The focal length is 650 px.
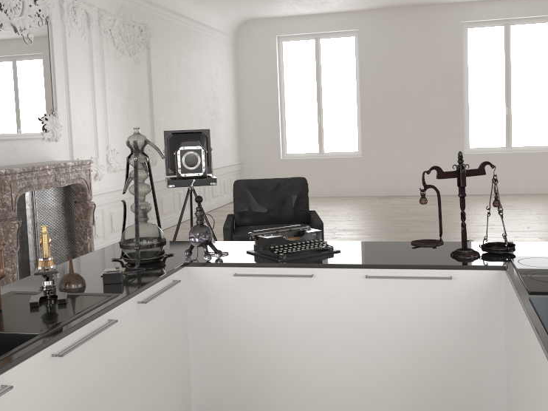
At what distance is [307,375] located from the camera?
307 centimetres

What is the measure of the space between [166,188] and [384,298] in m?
7.62

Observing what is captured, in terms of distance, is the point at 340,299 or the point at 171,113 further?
the point at 171,113

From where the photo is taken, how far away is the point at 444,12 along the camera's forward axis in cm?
1285

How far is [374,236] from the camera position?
28.9 feet

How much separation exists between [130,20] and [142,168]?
641 cm

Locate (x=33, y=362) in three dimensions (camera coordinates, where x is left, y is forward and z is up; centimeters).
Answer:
(72, 197, -47)

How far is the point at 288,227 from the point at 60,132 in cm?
476

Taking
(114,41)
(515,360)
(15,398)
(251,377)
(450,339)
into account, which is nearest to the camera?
(15,398)

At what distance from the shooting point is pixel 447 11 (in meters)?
12.8

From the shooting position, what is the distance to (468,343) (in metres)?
2.88

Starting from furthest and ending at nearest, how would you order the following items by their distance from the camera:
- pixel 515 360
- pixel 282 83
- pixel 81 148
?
pixel 282 83, pixel 81 148, pixel 515 360

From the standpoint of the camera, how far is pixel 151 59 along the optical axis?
380 inches

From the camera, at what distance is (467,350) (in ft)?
9.45

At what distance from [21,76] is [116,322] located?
16.5 ft

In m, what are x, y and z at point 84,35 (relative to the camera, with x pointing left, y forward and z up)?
(2.30, 7.86, 2.07)

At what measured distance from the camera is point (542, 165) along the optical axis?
1279 cm

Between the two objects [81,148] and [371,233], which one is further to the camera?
[371,233]

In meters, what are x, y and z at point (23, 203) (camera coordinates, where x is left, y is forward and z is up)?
(2.64, 6.88, 0.02)

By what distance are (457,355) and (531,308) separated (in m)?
0.80

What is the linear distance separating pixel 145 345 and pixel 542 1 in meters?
12.1

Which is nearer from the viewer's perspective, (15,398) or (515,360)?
(15,398)

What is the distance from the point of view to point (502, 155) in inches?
510
